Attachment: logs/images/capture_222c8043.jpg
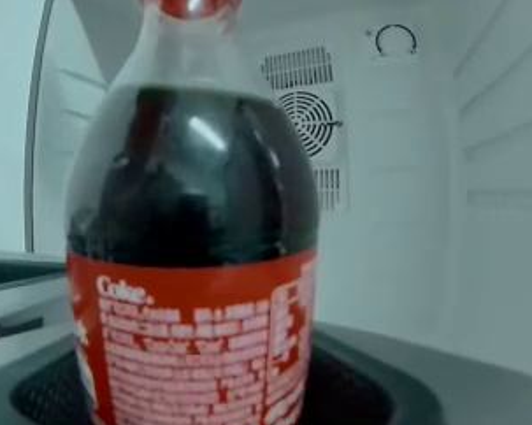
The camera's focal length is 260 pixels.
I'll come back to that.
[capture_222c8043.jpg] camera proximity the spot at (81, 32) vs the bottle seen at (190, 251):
The bottle seen at (190, 251)
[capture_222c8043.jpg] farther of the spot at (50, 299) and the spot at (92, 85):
The spot at (92, 85)
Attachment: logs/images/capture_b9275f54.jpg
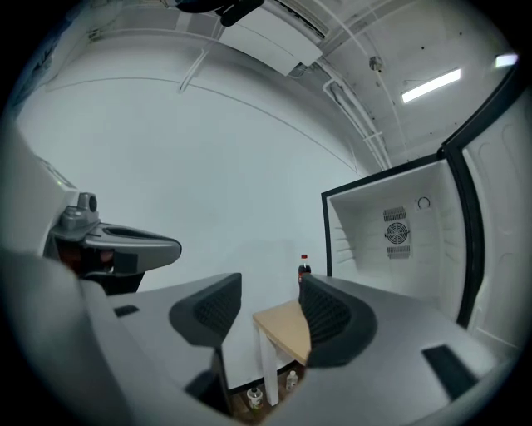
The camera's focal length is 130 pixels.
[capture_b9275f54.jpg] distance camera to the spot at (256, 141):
32.7 in
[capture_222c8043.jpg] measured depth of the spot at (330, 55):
11.3 in
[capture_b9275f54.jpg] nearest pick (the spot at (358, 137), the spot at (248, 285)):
The spot at (248, 285)
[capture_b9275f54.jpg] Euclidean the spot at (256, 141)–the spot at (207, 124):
13.8 in
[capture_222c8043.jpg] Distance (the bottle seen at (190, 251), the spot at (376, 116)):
11.4 in
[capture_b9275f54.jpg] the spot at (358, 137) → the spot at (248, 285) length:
145.1 in
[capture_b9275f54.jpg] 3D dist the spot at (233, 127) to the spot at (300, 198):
28.1 in
